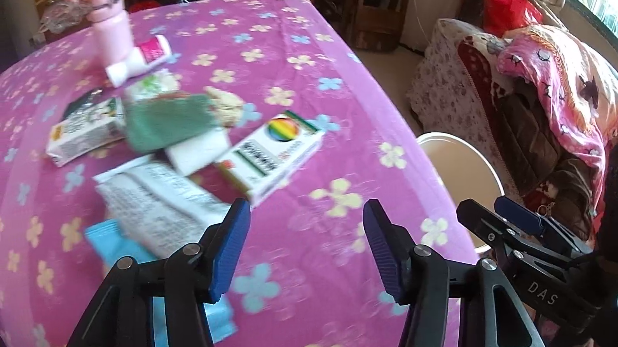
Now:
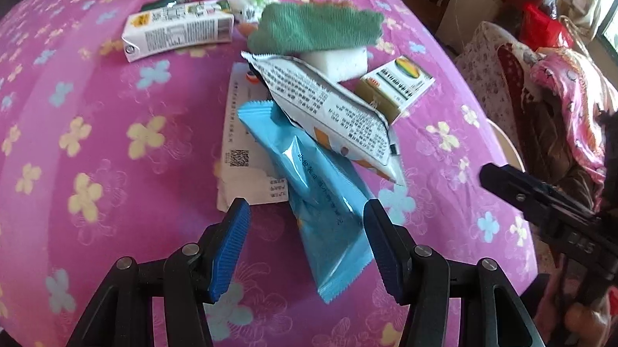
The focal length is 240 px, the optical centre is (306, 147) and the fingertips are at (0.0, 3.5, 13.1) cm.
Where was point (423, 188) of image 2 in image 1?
[293, 270]
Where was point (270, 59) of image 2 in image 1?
[114, 176]
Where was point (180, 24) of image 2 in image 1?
[81, 134]
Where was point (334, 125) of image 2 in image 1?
[150, 238]
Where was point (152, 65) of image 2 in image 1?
[73, 169]
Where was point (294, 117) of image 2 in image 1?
[127, 230]
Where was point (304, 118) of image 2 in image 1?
[133, 232]
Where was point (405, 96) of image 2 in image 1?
[265, 171]
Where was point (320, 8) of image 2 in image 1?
[157, 106]
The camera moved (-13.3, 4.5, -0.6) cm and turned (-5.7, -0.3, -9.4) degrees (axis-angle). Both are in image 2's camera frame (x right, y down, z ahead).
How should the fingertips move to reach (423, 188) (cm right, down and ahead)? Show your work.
In image 1: (293, 270)
Lens distortion: too large to triangulate
Depth by eye ≈ 19.8 cm
Right of the camera ≈ 10.7 cm
Down from the camera ≈ 3.8 cm
Offset = (right, down, depth) - fingertips = (10.7, 3.8, 19.8) - (0.0, 3.5, 13.1) = (10.7, 0.3, 6.7) cm
Between the fingers? no
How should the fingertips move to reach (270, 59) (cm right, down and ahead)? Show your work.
In image 1: (114, 176)
Lens distortion: too large to triangulate
Depth by eye ≈ 15.3 cm
Right of the camera ≈ -2.4 cm
Down from the camera ≈ -5.9 cm
Offset = (right, down, depth) - fingertips = (-2.4, -5.9, 15.3) - (0.0, 3.5, 13.1) = (-2.4, -9.4, 2.2) cm
Between the fingers? no
